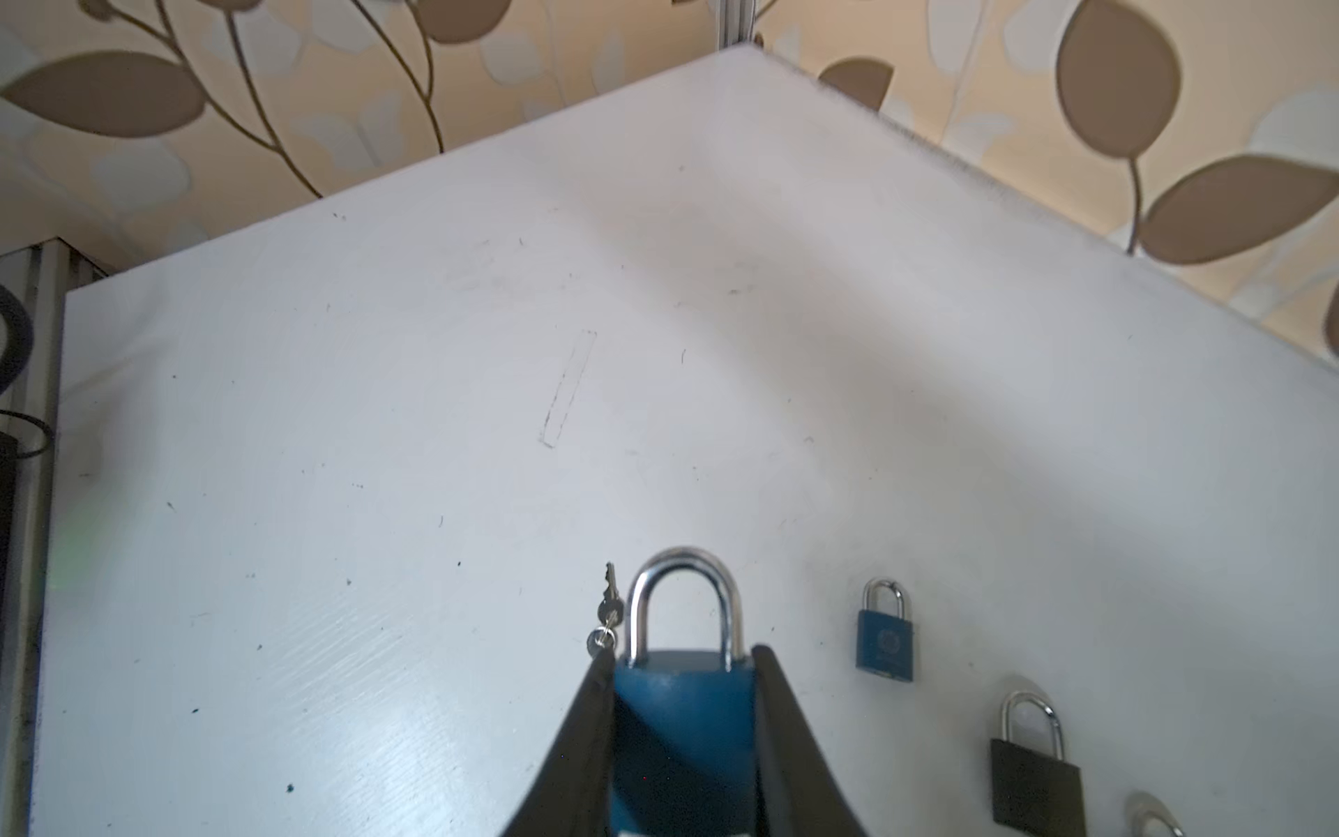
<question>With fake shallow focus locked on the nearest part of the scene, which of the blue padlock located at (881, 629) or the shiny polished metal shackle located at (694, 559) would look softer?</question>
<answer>the blue padlock</answer>
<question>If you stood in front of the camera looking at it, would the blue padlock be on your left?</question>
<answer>yes</answer>
